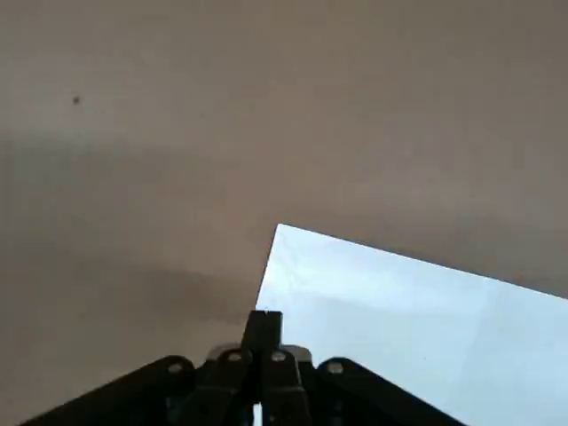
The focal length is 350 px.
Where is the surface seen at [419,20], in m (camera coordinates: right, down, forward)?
(0.079, -0.117, 0.202)

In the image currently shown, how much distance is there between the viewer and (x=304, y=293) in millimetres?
215

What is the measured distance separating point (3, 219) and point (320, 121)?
19.5 cm

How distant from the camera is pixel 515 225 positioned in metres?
0.22

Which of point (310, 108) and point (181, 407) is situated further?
point (310, 108)

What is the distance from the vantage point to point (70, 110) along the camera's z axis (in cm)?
19.6

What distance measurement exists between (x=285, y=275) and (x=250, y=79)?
0.12 m

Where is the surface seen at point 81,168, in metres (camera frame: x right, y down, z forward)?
(-0.119, -0.029, 0.199)

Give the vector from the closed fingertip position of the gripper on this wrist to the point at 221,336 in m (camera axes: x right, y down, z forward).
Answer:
(-0.032, 0.023, 0.058)

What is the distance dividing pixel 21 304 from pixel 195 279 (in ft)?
0.34

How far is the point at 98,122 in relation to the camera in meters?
0.20

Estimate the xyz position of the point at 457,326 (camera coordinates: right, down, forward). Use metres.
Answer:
(0.112, 0.071, 0.223)

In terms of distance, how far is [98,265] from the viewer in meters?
0.20

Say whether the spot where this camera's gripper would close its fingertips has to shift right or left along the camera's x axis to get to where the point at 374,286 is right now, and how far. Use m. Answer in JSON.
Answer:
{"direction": "right", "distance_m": 0.064}

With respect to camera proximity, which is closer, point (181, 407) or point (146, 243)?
point (181, 407)

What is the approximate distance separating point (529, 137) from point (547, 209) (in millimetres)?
48

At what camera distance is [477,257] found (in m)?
0.22

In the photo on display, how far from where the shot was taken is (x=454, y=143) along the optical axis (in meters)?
0.21

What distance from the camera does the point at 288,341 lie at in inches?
8.55

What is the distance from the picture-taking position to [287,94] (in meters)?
0.20

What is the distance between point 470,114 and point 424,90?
0.03 metres

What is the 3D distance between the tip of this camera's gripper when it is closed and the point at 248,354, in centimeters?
4.3

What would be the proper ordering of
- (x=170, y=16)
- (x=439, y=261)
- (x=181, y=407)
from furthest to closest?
(x=439, y=261) > (x=170, y=16) > (x=181, y=407)

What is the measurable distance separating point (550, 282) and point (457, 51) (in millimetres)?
160

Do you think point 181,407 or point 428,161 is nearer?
point 181,407

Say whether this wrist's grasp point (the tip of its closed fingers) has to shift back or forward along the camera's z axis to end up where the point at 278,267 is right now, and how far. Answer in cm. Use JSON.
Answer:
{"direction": "forward", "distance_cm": 5.6}

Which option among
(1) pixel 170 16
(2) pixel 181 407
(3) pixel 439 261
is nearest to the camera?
(2) pixel 181 407
